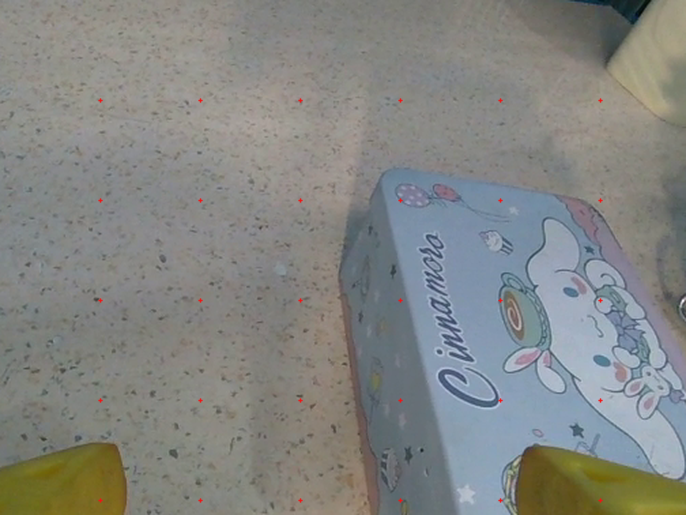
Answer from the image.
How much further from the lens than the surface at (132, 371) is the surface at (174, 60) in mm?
It's 165 millimetres farther away.
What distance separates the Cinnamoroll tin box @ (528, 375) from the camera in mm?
I'd estimate 202 millimetres.
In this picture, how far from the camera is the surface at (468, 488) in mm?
It's 164 millimetres away.
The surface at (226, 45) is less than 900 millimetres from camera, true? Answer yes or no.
Yes
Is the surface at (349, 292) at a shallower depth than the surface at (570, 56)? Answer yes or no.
Yes
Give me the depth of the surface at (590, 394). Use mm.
It's about 206 millimetres away.
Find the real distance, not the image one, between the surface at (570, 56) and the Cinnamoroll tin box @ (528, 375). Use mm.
approx 549 millimetres
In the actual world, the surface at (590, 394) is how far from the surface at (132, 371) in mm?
Somewhere around 191 millimetres.
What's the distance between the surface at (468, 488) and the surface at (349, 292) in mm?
Around 137 millimetres, point to point.
